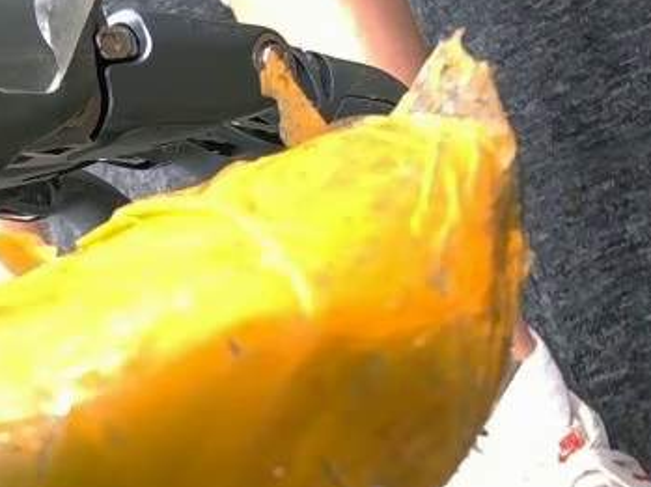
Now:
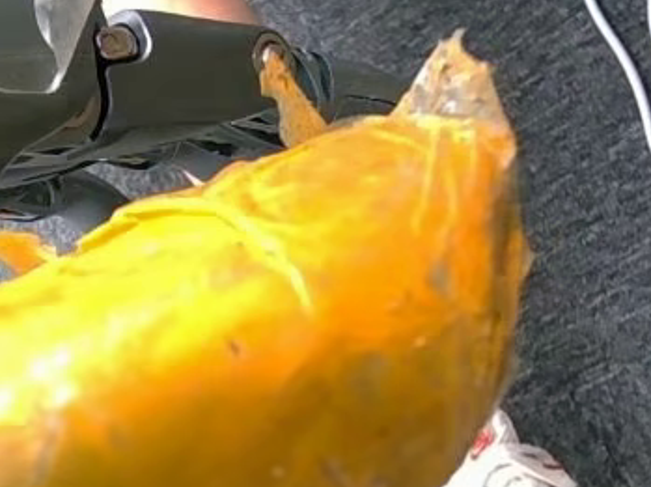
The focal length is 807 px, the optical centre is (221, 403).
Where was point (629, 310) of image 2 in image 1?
out of view
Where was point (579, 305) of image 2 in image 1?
out of view
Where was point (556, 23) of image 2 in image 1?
out of view
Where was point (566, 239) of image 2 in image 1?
out of view
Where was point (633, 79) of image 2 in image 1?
out of view
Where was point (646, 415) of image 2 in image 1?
out of view
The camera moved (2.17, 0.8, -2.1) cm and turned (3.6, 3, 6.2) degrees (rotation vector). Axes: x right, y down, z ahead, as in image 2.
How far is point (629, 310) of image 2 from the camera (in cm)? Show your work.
In image 1: out of view, so can't triangulate
Estimated depth ≈ 56.9 cm
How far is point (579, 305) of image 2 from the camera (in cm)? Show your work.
In image 1: out of view, so can't triangulate
Estimated depth ≈ 58.8 cm
